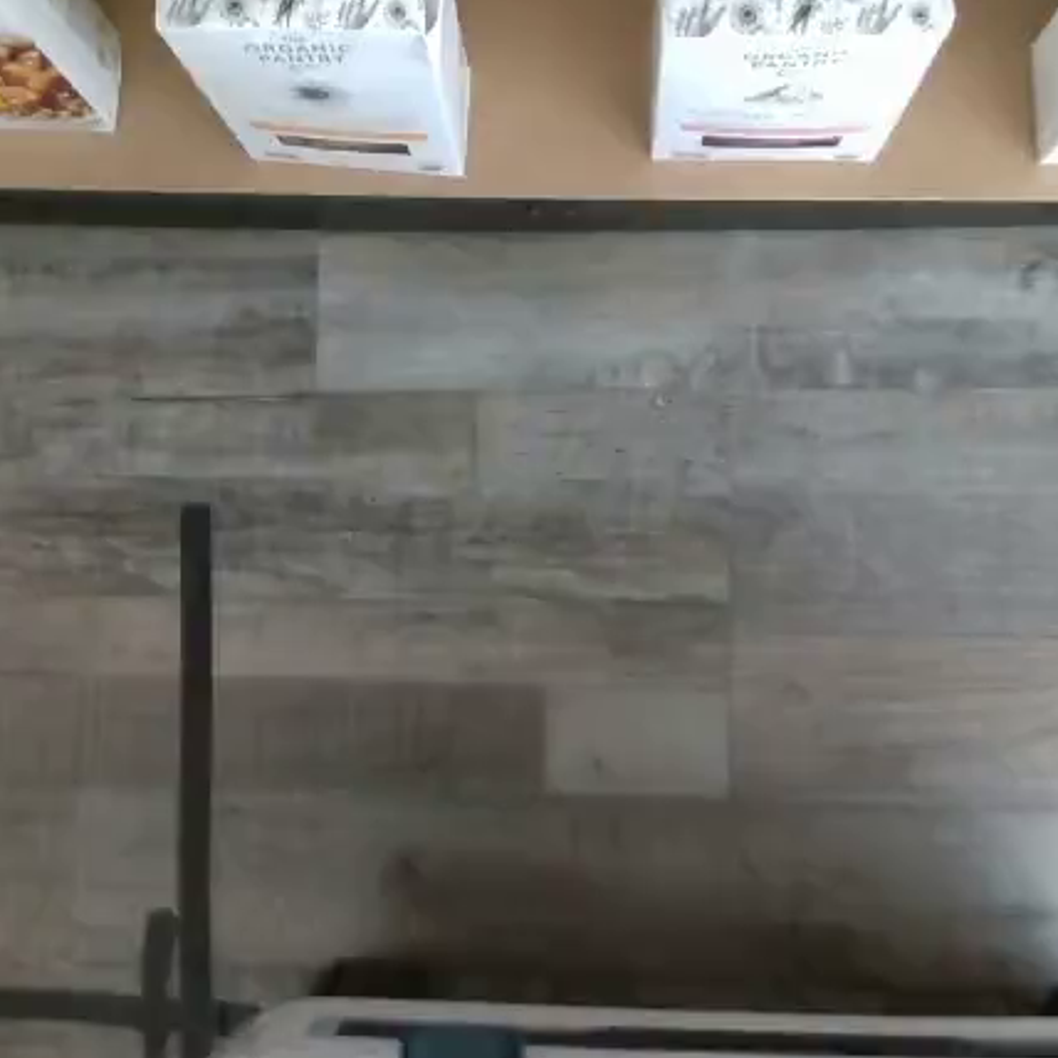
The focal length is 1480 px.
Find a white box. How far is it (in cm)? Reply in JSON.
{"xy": [804, 18], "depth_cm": 62.9}
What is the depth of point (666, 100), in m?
0.713
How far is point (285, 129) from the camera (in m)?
0.767
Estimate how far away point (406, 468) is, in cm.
88.3
